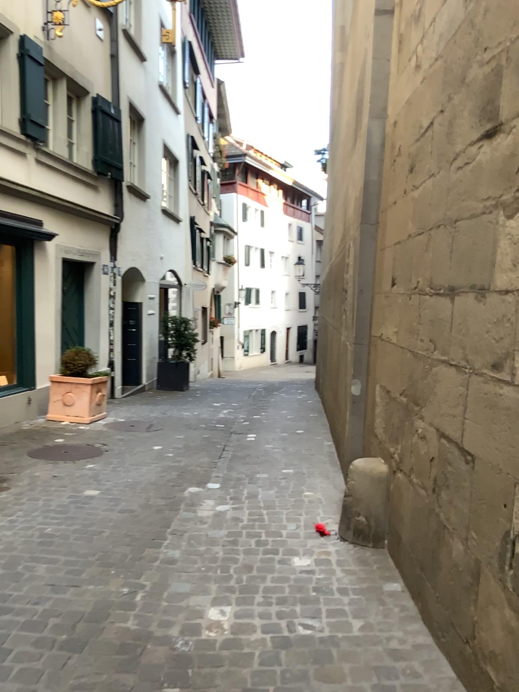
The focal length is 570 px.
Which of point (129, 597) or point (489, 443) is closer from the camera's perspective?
point (489, 443)

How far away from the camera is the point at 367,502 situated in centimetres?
339

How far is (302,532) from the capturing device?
3.49 m

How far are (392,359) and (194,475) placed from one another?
2029 millimetres

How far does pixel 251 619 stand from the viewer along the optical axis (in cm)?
248

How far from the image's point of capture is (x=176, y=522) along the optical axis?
3.62 metres

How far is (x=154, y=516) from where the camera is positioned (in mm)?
3705

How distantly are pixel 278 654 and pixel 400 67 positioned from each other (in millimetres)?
3452

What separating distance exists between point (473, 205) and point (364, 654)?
70.2 inches

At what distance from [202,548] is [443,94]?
266cm

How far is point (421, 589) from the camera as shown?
8.15 feet

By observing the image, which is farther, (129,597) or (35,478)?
(35,478)

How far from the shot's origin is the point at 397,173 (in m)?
3.66

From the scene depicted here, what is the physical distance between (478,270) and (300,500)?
2.52m

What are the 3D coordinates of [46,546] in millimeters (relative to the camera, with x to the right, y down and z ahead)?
(-1174, 1148, 3166)

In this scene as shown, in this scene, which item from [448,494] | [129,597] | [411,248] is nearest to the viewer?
[448,494]

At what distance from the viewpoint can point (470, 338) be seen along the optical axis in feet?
7.02

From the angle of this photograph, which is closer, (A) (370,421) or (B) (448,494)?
(B) (448,494)

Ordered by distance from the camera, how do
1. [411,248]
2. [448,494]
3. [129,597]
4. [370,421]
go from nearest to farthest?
[448,494] → [129,597] → [411,248] → [370,421]

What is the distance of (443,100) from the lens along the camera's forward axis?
8.71ft

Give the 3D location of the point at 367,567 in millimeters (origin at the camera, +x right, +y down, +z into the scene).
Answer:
(575, 1206, 3014)

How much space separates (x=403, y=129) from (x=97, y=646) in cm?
321

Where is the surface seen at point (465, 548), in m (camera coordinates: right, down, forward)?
(0.75, 0.76, 2.08)
